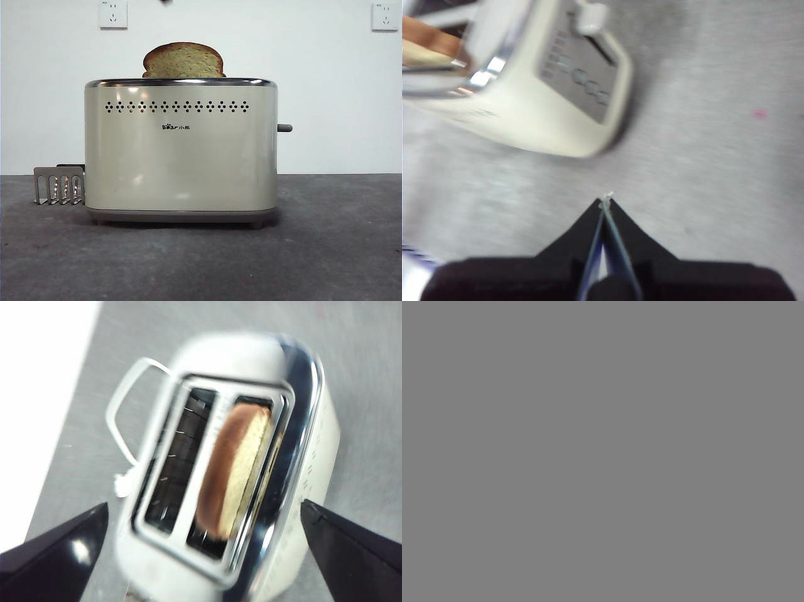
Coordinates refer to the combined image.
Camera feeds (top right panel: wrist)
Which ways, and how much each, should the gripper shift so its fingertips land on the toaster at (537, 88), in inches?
left by 2.3, up by 1.4, forward by 4.7

